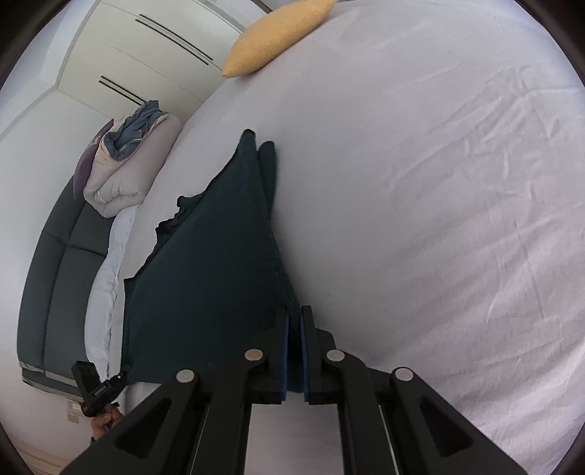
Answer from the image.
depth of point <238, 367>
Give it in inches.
3in

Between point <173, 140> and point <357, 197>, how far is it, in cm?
138cm

